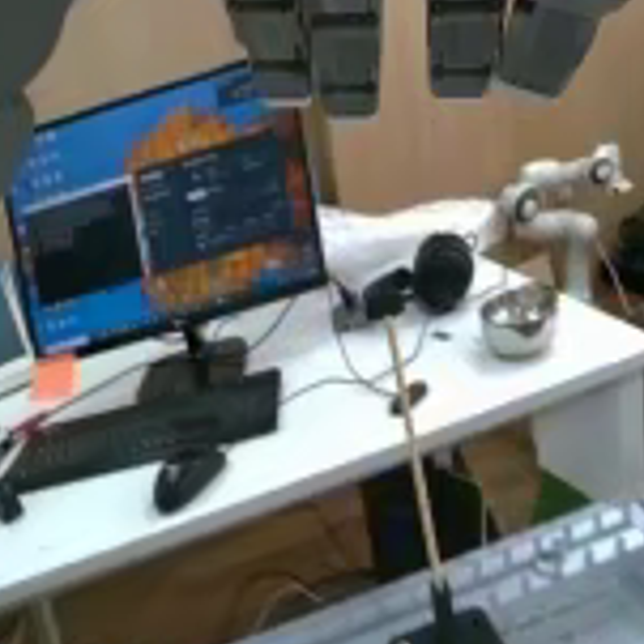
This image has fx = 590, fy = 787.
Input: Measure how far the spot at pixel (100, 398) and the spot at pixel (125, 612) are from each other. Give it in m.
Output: 1.00 m
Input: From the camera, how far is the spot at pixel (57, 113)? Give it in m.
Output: 2.48 m
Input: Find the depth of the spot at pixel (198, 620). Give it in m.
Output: 1.78 m
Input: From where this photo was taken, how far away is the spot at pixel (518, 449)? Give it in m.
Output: 2.09 m
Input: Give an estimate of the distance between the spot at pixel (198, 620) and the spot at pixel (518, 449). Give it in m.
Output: 1.16 m
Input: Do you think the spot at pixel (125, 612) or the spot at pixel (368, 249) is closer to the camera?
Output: The spot at pixel (368, 249)
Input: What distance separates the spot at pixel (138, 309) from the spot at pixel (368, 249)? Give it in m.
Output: 0.44 m
